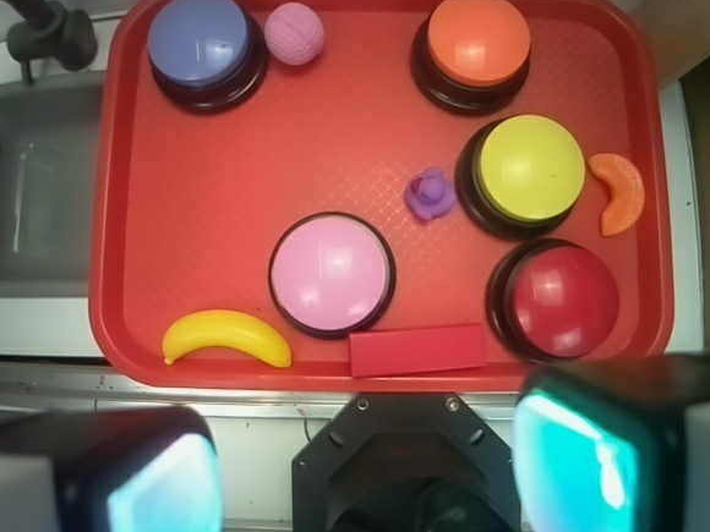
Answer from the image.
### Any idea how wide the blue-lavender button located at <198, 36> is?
8.2 centimeters

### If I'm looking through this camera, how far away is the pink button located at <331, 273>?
24.9 centimeters

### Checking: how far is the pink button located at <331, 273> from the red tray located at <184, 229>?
11.8 centimeters

